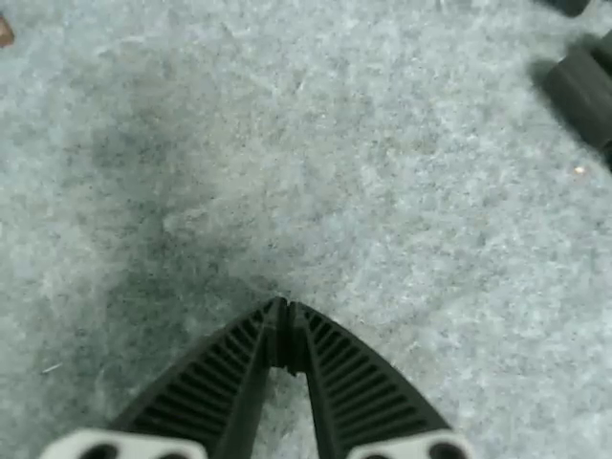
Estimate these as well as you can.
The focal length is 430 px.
**Tell me which of the spot at pixel (516, 345) and the spot at pixel (285, 132) is more distant from the lens.
a) the spot at pixel (516, 345)
b) the spot at pixel (285, 132)**
b

**Give the 3D distance separating the spot at pixel (338, 396) and the spot at pixel (229, 205).
a) 174 mm
b) 86 mm
c) 21 mm
d) 42 mm**
b

**How far is the spot at pixel (256, 256) from where the picture was taken?
a) 149 mm
b) 236 mm**
a

